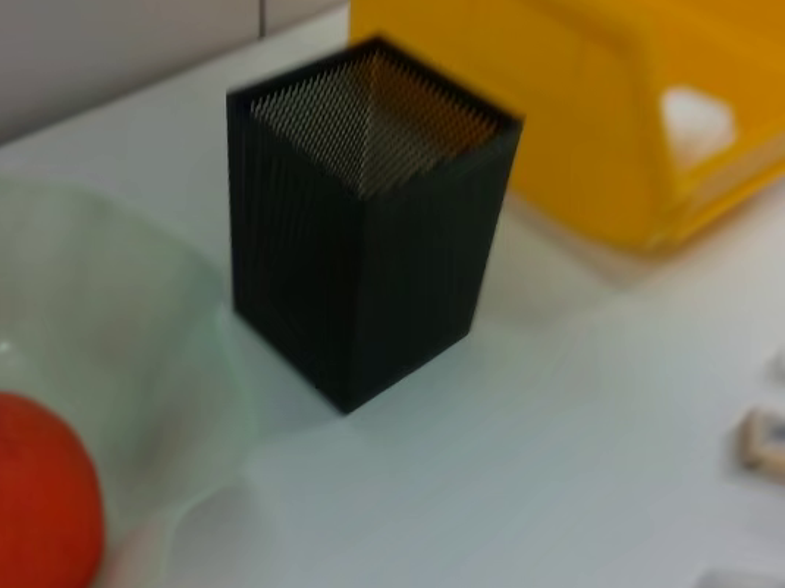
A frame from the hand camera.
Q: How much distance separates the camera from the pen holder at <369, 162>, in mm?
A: approximately 363 mm
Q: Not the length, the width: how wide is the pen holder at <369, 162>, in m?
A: approximately 0.099 m
